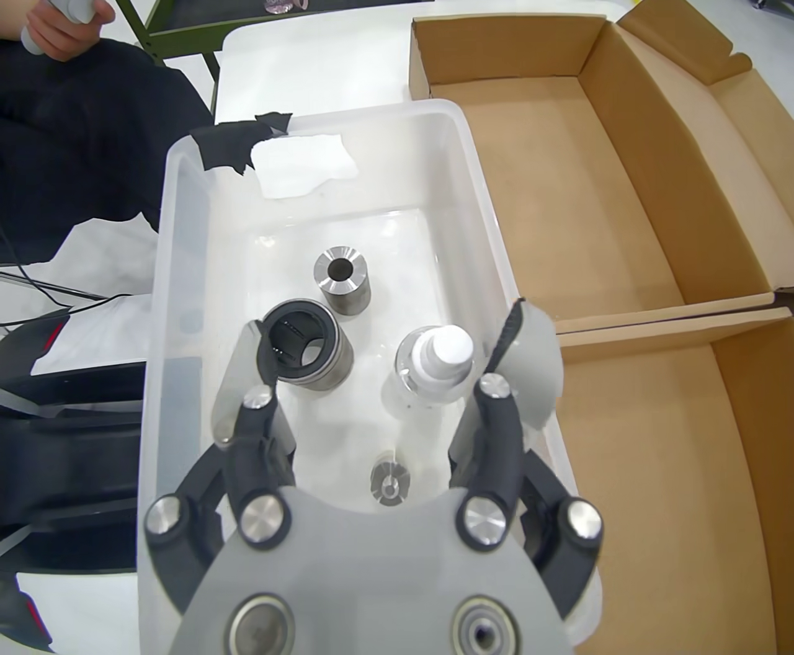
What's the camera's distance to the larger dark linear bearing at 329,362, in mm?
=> About 169 mm
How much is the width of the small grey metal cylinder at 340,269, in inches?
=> About 1.4 in
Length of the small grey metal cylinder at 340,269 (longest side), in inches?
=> About 2.1 in
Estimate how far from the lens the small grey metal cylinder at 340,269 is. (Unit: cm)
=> About 21.3 cm
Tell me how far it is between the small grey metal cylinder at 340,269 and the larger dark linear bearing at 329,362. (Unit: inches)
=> About 2.9 in
